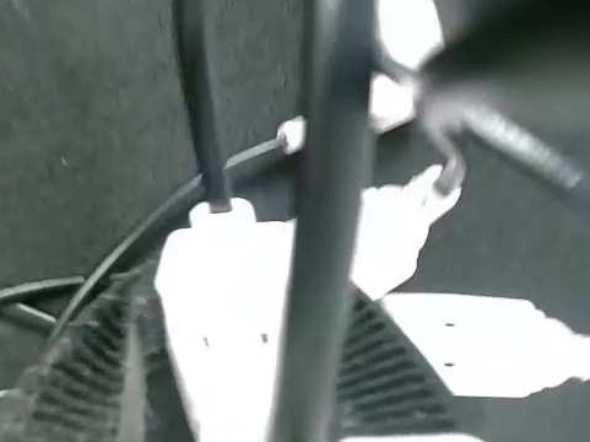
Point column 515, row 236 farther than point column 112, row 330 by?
0.124 m

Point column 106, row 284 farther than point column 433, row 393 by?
0.061 m

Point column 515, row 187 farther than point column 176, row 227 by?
0.064 m

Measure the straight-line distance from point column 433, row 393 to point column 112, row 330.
0.059 m

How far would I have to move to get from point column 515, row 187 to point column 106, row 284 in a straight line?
0.164 m

